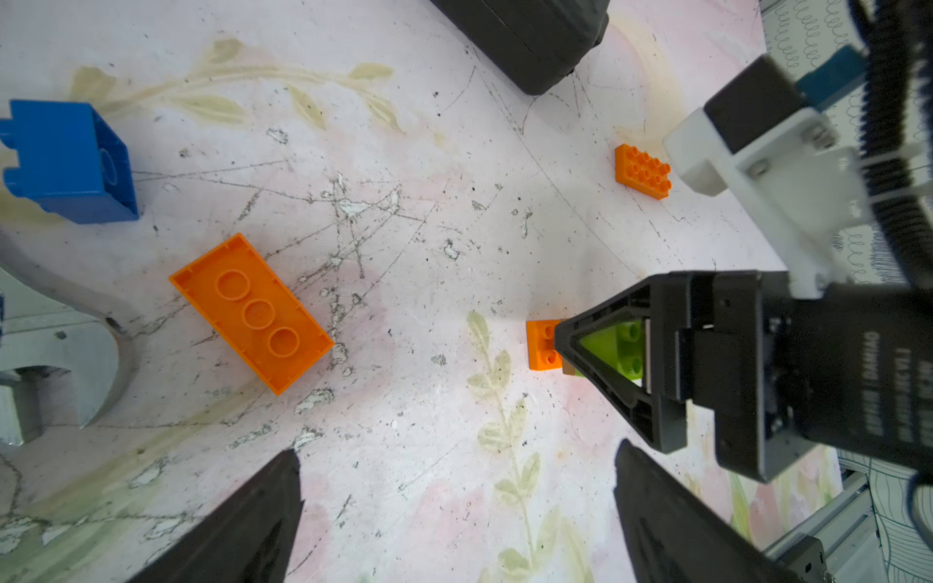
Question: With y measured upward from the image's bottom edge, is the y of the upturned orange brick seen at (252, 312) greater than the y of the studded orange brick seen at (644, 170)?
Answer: no

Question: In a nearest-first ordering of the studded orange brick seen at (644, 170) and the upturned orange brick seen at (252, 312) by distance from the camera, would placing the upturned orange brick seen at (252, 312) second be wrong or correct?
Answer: wrong

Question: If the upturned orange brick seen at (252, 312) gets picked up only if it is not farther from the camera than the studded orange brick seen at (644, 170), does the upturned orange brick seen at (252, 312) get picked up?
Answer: yes

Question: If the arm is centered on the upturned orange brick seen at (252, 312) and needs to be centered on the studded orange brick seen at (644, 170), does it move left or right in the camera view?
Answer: right

